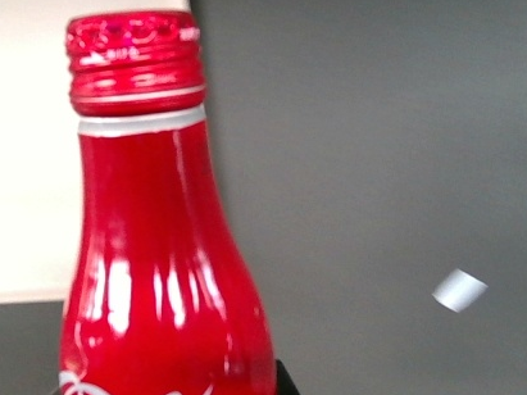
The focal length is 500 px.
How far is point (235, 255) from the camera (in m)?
0.105
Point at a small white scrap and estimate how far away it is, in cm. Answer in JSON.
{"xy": [457, 293], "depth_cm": 36.4}
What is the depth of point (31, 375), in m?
0.448
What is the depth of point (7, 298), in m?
0.432
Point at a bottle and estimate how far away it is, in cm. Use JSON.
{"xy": [169, 369], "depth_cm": 9.5}
